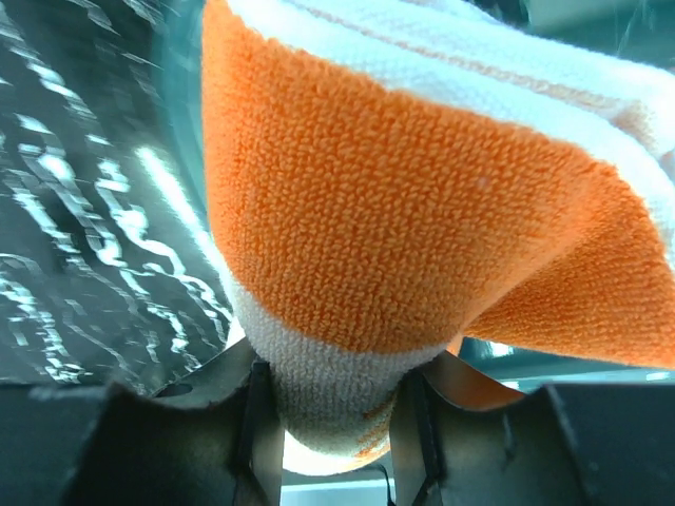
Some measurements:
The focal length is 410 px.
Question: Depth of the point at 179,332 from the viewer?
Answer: The camera is 14.5in from the point at 179,332.

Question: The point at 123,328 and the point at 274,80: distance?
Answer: About 14.7in, straight-line.

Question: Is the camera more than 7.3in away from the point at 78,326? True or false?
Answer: True.

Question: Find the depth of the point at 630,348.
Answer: About 3.7in.

